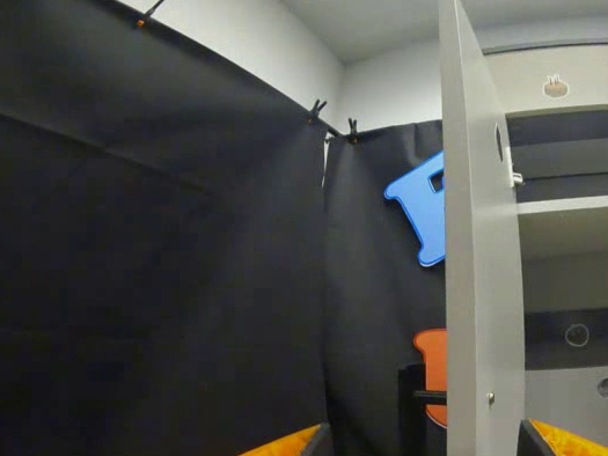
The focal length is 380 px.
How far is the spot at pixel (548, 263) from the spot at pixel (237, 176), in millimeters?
700 millimeters
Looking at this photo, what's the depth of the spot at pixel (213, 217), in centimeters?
79.2 centimeters
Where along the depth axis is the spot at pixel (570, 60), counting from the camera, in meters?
0.397 meters
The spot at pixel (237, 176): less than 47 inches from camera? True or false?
true
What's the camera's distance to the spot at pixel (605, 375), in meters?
0.405 meters
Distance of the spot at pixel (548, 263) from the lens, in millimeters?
529 millimeters
